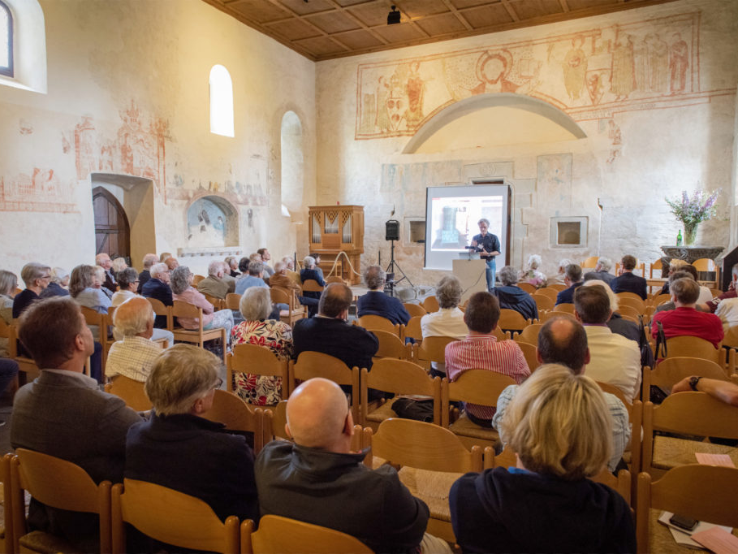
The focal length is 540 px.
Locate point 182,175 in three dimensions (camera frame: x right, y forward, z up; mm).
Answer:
(-3971, 11472, 2165)

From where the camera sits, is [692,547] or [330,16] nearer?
[692,547]

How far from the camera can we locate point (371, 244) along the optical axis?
1532 centimetres

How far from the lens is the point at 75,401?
78.7 inches

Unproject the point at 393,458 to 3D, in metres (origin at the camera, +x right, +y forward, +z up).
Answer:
(0.10, 2.16, -0.72)

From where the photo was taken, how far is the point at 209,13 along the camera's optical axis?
1198 centimetres

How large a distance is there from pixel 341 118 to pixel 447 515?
568 inches

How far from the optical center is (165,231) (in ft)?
36.5

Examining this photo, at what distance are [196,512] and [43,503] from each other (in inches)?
33.5

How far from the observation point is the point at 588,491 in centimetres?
135

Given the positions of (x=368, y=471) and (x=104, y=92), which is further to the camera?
(x=104, y=92)

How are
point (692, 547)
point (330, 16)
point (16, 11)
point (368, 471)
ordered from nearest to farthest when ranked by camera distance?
point (368, 471), point (692, 547), point (16, 11), point (330, 16)

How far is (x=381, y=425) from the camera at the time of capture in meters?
2.14

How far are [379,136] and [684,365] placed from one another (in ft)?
41.5

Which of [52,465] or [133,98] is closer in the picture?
[52,465]

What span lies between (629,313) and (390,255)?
1016 cm

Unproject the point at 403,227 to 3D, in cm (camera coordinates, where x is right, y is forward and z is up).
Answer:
(94, 1481, 135)

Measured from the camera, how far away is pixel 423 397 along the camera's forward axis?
3.67m

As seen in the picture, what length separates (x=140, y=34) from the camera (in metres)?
10.4

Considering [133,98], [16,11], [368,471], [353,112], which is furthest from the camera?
[353,112]

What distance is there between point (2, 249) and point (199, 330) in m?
4.53

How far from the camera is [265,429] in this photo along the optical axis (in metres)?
2.40

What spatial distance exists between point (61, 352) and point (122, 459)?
0.49m
